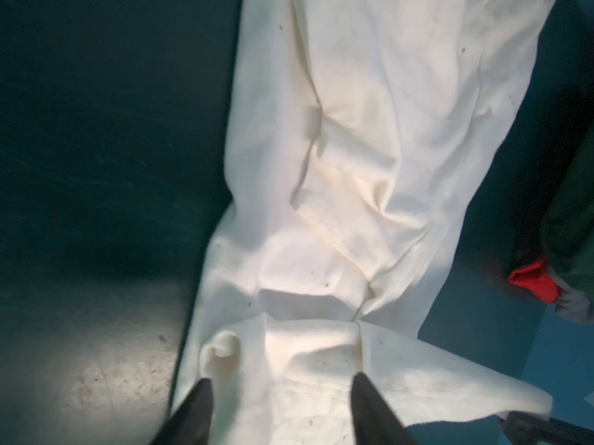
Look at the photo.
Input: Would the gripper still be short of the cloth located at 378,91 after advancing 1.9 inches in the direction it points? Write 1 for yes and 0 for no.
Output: 1
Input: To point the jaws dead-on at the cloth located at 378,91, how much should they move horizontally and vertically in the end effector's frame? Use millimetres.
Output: right by 57, then up by 91
